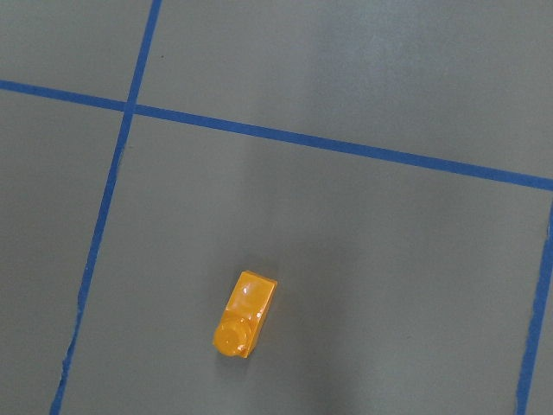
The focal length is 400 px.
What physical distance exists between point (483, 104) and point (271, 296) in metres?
0.25

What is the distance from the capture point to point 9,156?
1.354 ft

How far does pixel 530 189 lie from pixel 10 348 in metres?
0.51

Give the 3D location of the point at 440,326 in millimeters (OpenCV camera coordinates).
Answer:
(139, 102, 341)

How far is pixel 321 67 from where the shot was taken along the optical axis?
37.4 centimetres

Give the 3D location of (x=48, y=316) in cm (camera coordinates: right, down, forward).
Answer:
(-22.5, 10.9, 39.2)

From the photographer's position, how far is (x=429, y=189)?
1.153 ft

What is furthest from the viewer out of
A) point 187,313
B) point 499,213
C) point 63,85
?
point 63,85

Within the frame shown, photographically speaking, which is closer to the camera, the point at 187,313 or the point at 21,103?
the point at 187,313

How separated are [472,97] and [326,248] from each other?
7.32 inches

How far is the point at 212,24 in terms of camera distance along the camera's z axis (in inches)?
15.48

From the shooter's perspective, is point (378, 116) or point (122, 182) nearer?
point (378, 116)

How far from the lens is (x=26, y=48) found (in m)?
0.42

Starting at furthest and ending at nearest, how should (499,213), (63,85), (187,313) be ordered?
1. (63,85)
2. (187,313)
3. (499,213)

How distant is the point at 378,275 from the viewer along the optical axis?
351 millimetres

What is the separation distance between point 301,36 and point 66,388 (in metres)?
0.41

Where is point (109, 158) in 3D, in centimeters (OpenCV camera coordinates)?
(-16.7, -4.7, 39.7)

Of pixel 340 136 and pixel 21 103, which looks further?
pixel 21 103

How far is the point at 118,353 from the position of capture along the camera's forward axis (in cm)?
37.9

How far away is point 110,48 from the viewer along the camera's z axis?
40.7 centimetres

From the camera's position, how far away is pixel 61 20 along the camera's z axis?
0.42 metres

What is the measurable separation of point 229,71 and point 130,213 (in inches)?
6.59

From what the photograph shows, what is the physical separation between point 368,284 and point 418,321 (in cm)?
5.2
